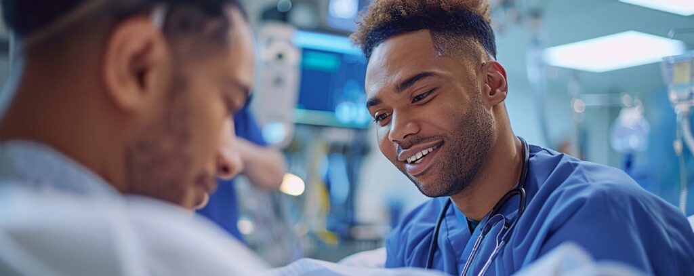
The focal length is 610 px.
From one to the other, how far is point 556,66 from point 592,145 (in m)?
0.96

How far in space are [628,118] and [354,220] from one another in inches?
64.9

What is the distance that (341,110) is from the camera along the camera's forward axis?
288 cm

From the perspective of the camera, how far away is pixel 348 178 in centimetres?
356

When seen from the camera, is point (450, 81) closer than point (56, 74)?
No

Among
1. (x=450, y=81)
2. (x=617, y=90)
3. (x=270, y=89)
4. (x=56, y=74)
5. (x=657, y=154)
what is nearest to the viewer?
(x=56, y=74)

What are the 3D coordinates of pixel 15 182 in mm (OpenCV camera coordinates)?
(-304, 41, 557)

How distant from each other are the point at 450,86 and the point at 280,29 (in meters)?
1.27

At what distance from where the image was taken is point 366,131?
3.40m

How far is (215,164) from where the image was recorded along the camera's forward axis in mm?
637

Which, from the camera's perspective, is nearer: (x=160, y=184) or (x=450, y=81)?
(x=160, y=184)

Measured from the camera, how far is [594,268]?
22.0 inches

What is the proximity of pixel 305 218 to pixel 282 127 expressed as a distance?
835mm

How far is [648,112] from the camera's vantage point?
4.12m

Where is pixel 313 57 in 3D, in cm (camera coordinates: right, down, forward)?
(-15, -36, 275)

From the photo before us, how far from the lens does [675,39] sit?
2072 mm

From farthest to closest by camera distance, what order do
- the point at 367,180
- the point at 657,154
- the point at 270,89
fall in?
the point at 367,180
the point at 657,154
the point at 270,89

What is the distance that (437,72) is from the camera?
1.13m

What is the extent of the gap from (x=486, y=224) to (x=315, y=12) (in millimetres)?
1775

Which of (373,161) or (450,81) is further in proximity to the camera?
(373,161)

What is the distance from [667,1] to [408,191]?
2.28 meters

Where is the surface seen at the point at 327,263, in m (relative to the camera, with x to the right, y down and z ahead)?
(-0.02, 0.16, 0.75)

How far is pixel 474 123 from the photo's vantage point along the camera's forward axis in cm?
115
